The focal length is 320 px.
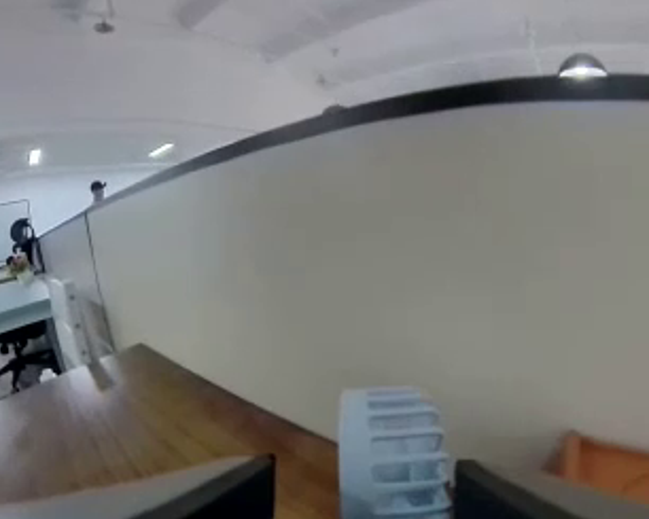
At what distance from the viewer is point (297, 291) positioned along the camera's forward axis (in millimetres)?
254

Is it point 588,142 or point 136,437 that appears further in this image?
point 136,437

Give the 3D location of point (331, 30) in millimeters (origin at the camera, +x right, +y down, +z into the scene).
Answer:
(39, -3202, 4065)

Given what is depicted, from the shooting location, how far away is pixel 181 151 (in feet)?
15.900

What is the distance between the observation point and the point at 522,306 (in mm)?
148

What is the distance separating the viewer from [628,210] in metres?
0.110

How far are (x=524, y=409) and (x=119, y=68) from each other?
5010 millimetres

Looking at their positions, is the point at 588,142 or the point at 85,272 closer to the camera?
the point at 588,142

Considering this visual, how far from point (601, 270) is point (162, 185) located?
0.435m

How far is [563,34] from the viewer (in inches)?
124.79

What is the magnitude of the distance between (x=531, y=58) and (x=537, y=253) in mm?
5499

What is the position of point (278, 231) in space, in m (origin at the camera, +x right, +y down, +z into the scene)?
(-0.037, -0.022, 0.257)

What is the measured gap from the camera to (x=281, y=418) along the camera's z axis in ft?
0.999

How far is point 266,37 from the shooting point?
13.850 ft

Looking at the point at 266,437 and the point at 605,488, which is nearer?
the point at 605,488

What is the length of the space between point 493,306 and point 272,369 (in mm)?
217

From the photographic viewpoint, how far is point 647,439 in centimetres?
10.4

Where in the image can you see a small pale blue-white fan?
(395, 488)
